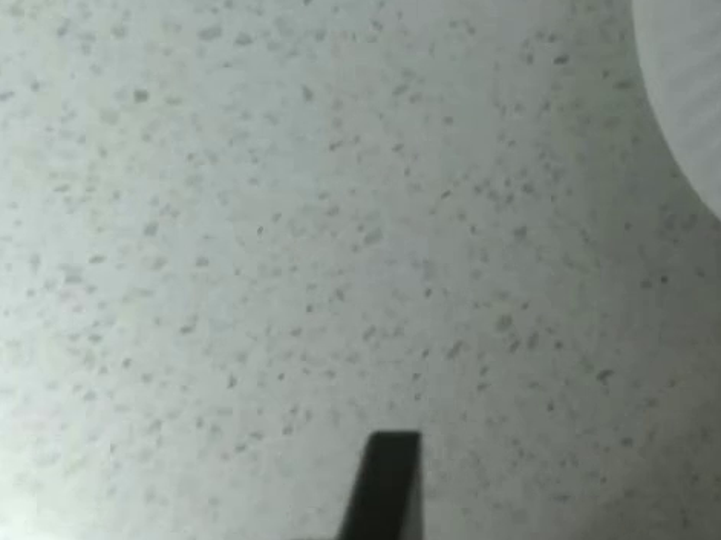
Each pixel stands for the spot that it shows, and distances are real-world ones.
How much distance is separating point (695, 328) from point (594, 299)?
0.129 ft

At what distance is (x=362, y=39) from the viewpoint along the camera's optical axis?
0.285 metres

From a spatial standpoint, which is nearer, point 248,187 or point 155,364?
point 248,187

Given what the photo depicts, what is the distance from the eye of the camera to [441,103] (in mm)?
298

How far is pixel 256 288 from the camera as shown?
31.9 cm

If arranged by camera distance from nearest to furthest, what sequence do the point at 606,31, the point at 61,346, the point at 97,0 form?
the point at 97,0, the point at 606,31, the point at 61,346

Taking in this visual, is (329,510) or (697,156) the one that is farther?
(329,510)

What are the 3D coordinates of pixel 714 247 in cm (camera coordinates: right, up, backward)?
(10.9, 0.7, -33.6)

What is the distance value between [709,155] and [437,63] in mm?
86

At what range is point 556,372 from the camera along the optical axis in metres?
0.351

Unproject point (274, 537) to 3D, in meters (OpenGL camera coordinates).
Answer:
(-0.028, -0.088, -0.370)

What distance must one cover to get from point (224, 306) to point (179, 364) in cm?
2.3

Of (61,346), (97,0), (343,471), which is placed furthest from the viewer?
(343,471)

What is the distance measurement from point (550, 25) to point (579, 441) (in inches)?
5.76

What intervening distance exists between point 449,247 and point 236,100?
73mm

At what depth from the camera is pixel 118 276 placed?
1.019 ft

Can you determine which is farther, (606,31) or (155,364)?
(155,364)

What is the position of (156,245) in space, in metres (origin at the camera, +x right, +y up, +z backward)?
(-0.053, 0.006, -0.307)

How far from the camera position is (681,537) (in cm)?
40.4

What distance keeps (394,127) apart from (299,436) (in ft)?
0.346

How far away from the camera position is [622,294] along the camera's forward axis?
34.0 centimetres

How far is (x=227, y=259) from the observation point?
1.026ft

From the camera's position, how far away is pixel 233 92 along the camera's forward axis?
28.8 centimetres
